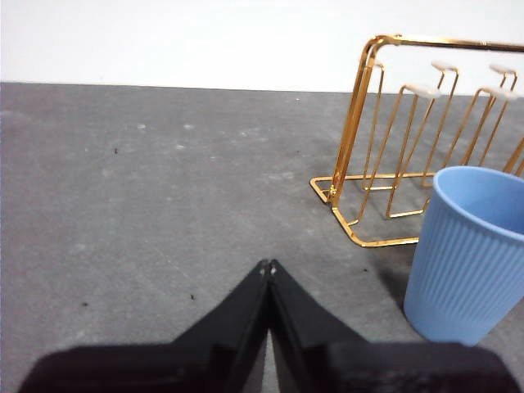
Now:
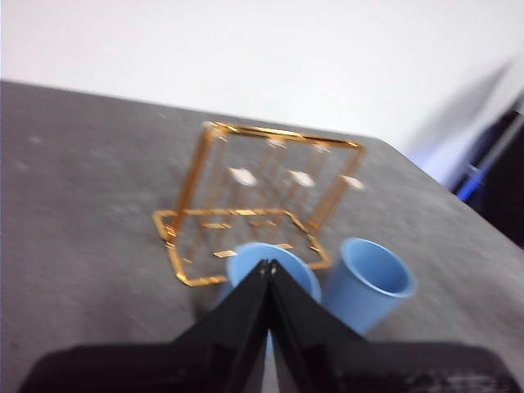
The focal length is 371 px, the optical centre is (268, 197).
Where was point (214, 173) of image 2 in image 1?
[363, 142]
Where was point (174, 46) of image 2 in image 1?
[304, 25]
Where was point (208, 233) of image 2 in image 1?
[373, 196]
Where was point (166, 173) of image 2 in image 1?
[313, 145]
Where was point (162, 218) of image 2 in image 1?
[318, 184]
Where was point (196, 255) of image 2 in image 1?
[364, 217]
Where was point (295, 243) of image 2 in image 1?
hidden
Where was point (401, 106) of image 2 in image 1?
out of view
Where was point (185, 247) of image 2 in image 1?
[350, 210]
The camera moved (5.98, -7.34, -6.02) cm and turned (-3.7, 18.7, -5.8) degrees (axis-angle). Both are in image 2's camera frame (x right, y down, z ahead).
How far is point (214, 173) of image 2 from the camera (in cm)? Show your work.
Same point in image 1: (363, 142)
Lens distortion: small
With the camera's turn undone = (363, 142) rotated by (3.7, -18.7, 5.8) degrees = (247, 123)
Shift in y = 123 - 173 = -50 px
Pixels from centre = 123 - 197 = -74 px
Depth = (focal length · move down - pixels from centre · move ahead) / shift = (371 · (-7.34) - (-74) · (-6.02)) / (-50) = (-2723.14 - 445.48) / (-50) = -3168.62 / (-50) = 63.4 cm
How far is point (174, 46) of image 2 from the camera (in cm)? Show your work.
Same point in image 1: (304, 25)
Lens distortion: small
With the camera's turn undone = (304, 25) rotated by (3.7, -18.7, 5.8) degrees = (200, -9)
Shift in y = -9 - 46 = -55 px
Pixels from centre = -9 - 197 = -206 px
Depth = (focal length · move down - pixels from centre · move ahead) / shift = (371 · (-7.34) - (-206) · (-6.02)) / (-55) = (-2723.14 - 1240.12) / (-55) = -3963.26 / (-55) = 72.1 cm
